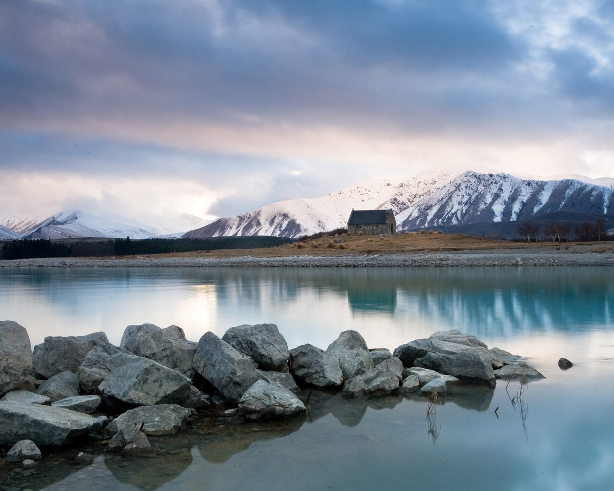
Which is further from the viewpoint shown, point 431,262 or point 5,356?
point 431,262

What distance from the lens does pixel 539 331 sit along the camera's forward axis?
17.1 m

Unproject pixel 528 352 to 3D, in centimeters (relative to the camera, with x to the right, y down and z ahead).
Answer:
(541, 260, 1363)

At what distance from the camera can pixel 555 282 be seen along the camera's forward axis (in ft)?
118

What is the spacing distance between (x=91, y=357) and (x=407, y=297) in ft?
65.7

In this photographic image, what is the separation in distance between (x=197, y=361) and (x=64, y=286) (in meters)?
35.9

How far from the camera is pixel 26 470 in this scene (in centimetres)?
655

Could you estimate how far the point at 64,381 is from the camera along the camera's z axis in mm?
9500

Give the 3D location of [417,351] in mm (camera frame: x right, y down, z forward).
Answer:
(2273, 2183, 11531)

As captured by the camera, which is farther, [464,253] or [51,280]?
[464,253]

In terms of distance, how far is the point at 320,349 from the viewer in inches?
428

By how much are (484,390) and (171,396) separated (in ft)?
17.9

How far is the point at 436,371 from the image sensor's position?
11.0 meters

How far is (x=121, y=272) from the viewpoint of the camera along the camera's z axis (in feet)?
216

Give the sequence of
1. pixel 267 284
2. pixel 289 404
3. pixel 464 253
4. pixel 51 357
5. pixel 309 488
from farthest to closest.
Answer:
1. pixel 464 253
2. pixel 267 284
3. pixel 51 357
4. pixel 289 404
5. pixel 309 488

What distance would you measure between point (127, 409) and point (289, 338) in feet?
26.9

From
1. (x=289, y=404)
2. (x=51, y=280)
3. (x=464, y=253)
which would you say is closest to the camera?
(x=289, y=404)

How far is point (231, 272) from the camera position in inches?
2271

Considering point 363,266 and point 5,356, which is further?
point 363,266

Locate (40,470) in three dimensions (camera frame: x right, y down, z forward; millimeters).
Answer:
(-3129, 2640, 6547)

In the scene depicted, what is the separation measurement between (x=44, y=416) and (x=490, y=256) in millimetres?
58110

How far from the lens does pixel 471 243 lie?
74.1 meters

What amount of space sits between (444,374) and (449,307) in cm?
1327
